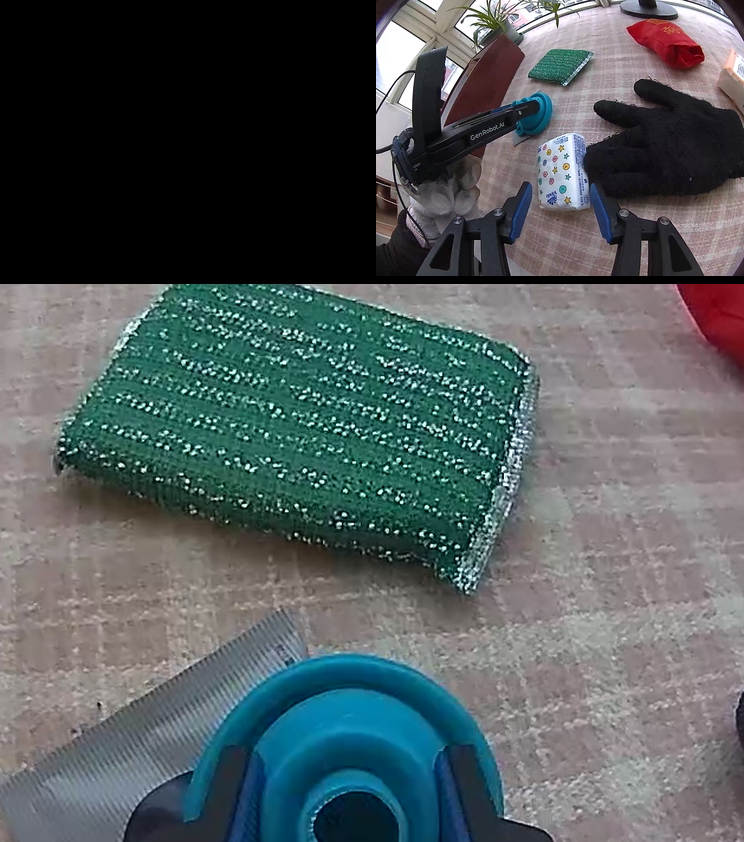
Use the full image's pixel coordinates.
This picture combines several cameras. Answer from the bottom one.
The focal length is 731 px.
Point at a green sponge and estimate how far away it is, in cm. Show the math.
Position in the image: (303, 419)
Endpoints: (109, 360), (520, 477)
Size in pixels = √((520 − 109)² + (477 − 360)²) = 427 px
Actual size ≈ 11.3 cm
Depth = focal length × actual size ÷ size in pixels = 731 × 11.3 ÷ 427 = 19.3 cm
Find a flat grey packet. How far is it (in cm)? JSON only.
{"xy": [117, 776], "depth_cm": 14.3}
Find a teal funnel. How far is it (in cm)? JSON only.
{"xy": [354, 808], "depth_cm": 11.7}
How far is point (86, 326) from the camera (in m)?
0.21
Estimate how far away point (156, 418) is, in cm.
17.3
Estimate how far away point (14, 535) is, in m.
0.17
